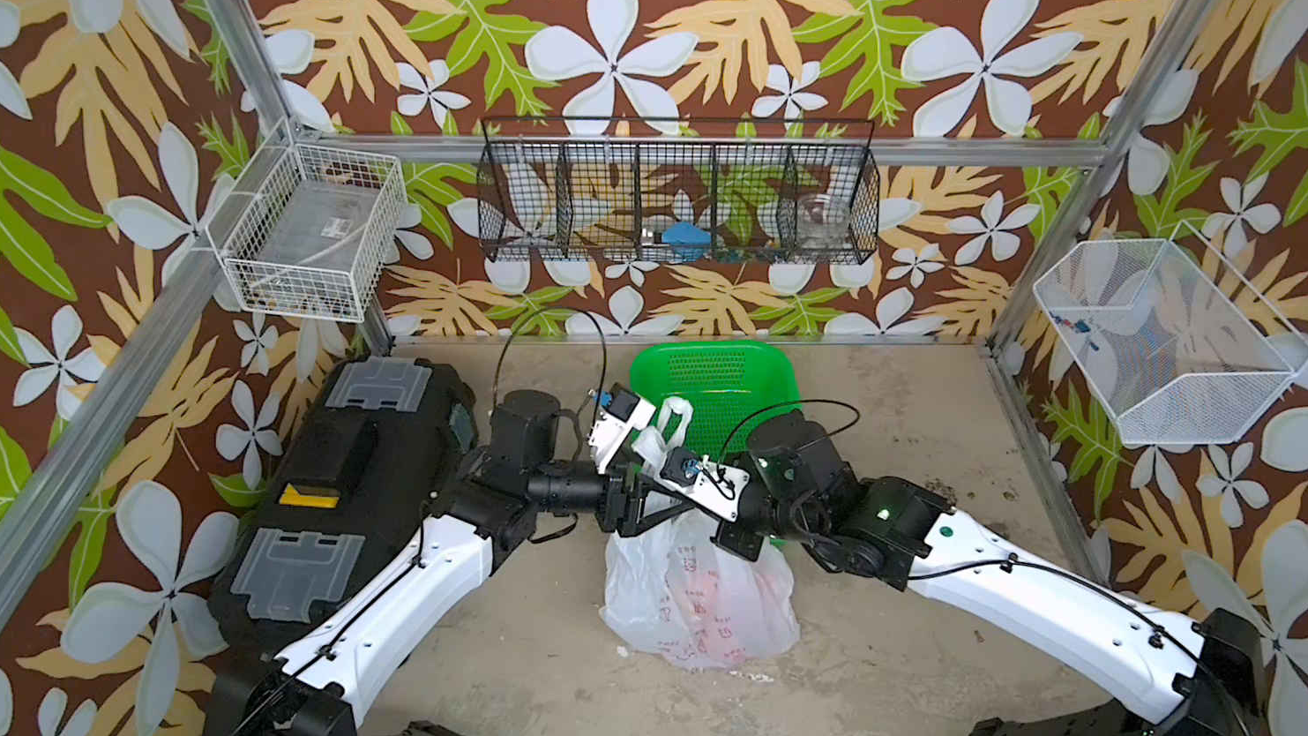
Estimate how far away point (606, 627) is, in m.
0.743
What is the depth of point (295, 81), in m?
0.891
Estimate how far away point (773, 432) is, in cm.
57.3
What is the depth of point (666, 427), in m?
0.745
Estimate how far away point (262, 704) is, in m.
0.407
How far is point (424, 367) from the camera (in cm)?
94.6
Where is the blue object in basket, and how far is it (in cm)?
(687, 239), 96.8 cm
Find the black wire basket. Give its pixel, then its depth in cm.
(616, 191), 100.1 cm
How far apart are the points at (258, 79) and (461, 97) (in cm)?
26.0
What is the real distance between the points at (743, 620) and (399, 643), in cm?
43.0
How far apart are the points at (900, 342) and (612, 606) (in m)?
0.824
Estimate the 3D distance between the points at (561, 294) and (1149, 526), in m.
0.977
